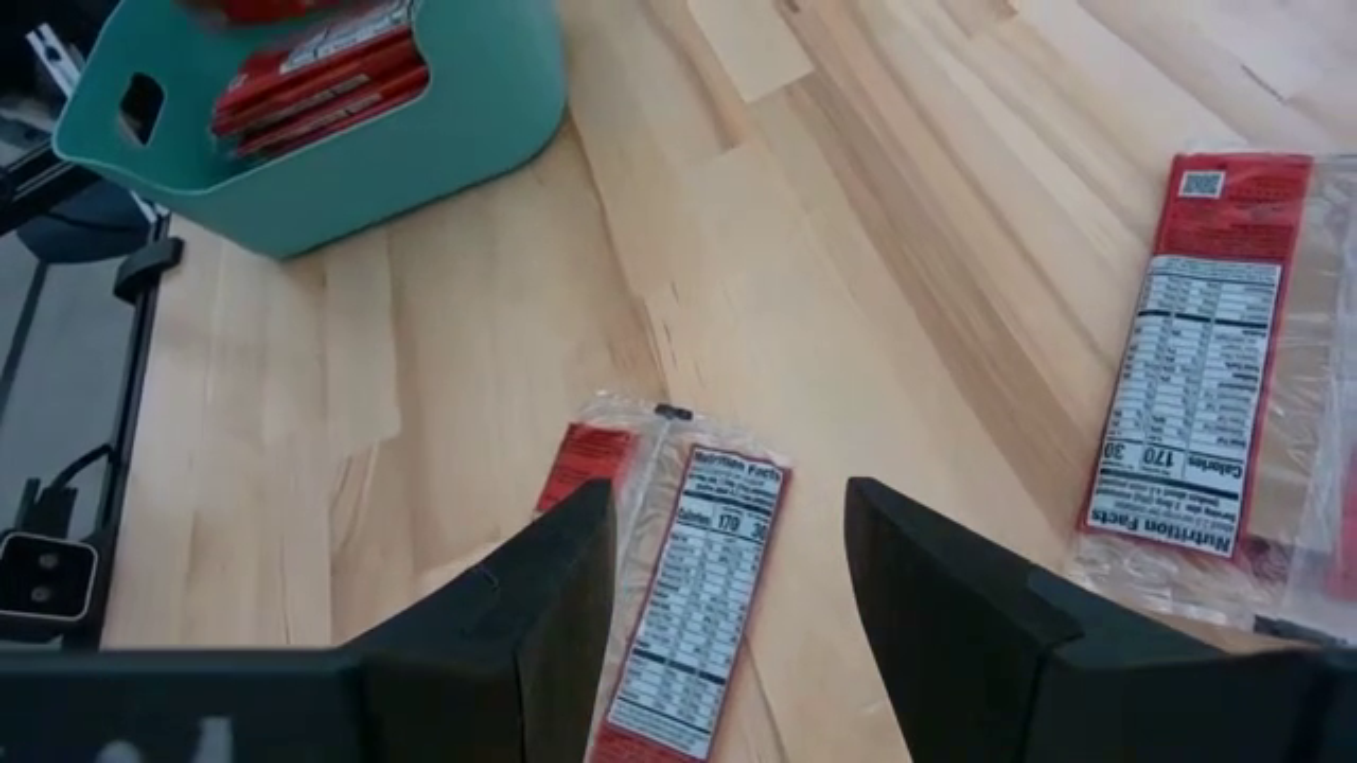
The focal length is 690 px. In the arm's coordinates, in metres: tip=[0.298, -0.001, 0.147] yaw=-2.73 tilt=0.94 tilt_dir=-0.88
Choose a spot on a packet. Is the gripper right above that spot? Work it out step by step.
Packet: at (690, 562)
Spot straight below the gripper: (862, 653)
Offset right in the image ≈ -0.059 m
Offset up in the image ≈ 0.035 m
Image right, in the arm's axes = (cos(yaw), sin(yaw)) = (cos(-2.73), sin(-2.73)) = (-0.916, -0.400)
Image up, in the arm's axes = (-sin(yaw), cos(yaw)) = (0.400, -0.916)
Move = offset right × image right + offset up × image up = -0.059 × (-0.916, -0.400) + 0.035 × (0.400, -0.916) = (0.068, -0.008) m
Target = tip + move = (0.298, -0.001) + (0.068, -0.008) = (0.366, -0.009) m
Length of the move = √(0.068² + (-0.008)²) = 0.068 m
Lined up (within 0.02 m)? 0.068 ≥ 0.02, so no
